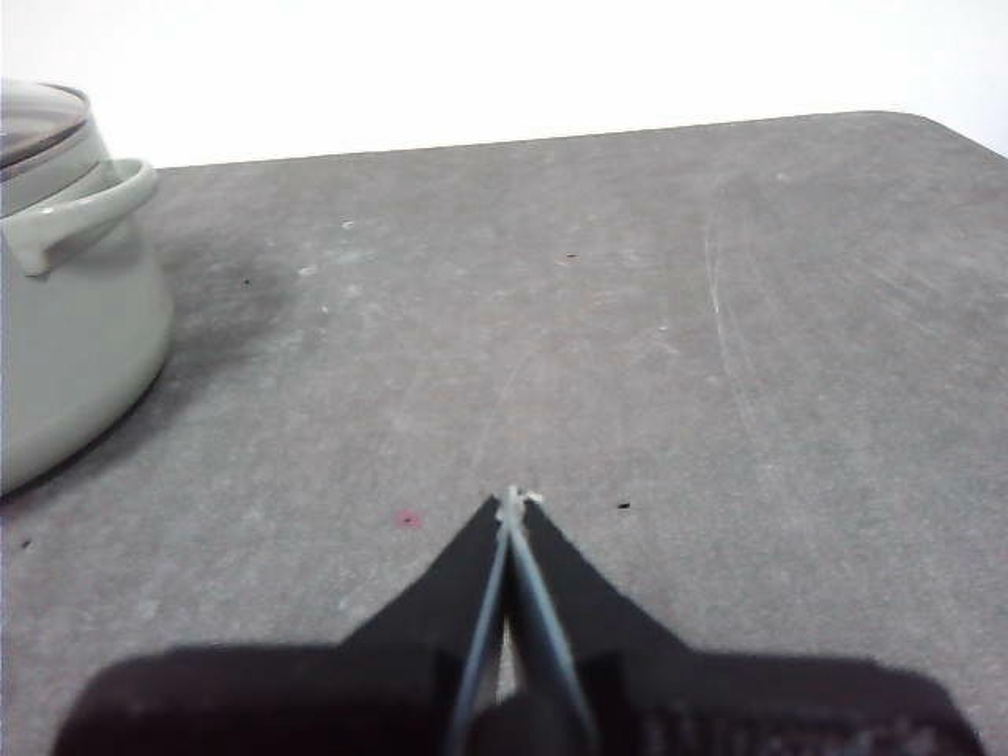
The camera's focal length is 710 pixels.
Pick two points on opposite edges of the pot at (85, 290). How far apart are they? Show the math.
Physical span: about 16.7 cm
Edge pixels: (86, 98), (86, 443)
Apparent span = 443 - 98 = 345 px
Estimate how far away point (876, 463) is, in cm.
30.1
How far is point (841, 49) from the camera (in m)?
0.681
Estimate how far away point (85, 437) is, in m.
0.325
